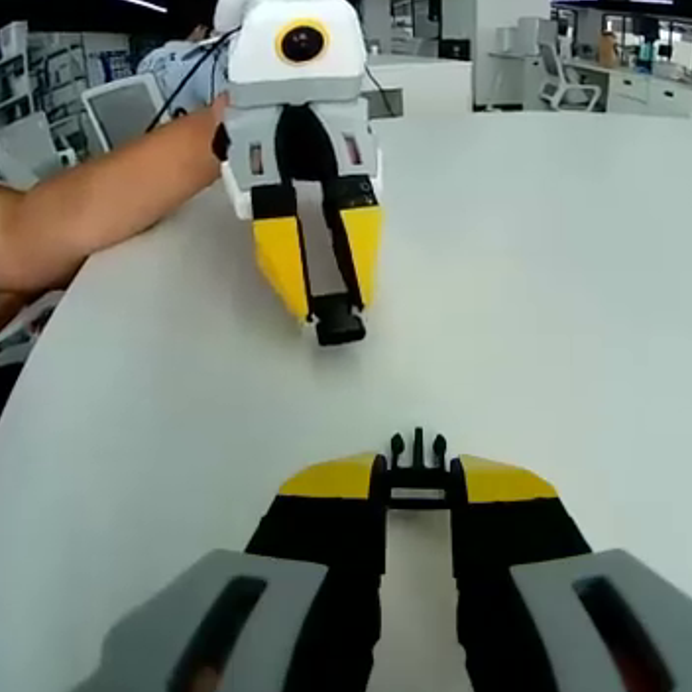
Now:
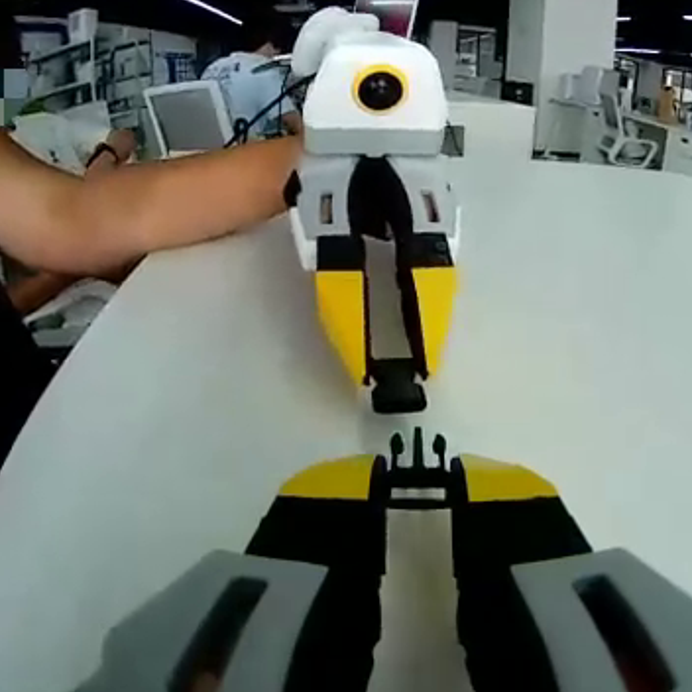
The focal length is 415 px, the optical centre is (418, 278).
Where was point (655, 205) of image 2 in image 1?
[600, 146]
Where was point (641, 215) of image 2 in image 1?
[578, 156]
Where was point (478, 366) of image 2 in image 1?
[408, 318]
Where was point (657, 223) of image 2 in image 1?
[594, 162]
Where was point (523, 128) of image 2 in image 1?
[462, 83]
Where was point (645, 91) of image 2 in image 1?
[585, 38]
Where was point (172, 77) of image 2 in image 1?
[107, 77]
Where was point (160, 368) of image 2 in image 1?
[110, 362]
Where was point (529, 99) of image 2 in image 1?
[467, 54]
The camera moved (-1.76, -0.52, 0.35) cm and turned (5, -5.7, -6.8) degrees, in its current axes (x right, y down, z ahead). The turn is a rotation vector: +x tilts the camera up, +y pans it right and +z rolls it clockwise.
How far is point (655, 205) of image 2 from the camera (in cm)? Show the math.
In image 1: (600, 146)
Lens distortion: too large to triangulate
Depth ≈ 48.6 cm
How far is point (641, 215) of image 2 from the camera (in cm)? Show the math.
In image 1: (578, 156)
Lens distortion: too large to triangulate
Depth ≈ 44.1 cm
